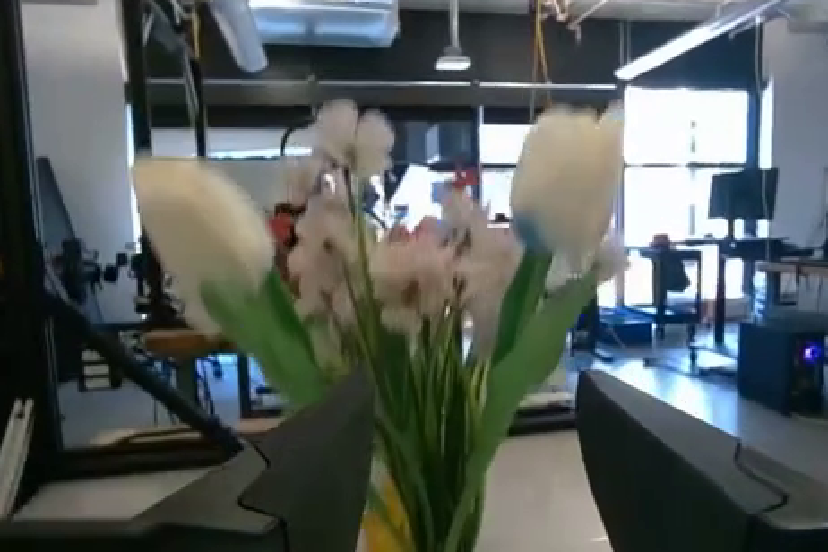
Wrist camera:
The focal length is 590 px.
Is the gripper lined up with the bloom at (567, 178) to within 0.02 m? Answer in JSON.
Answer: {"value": false}
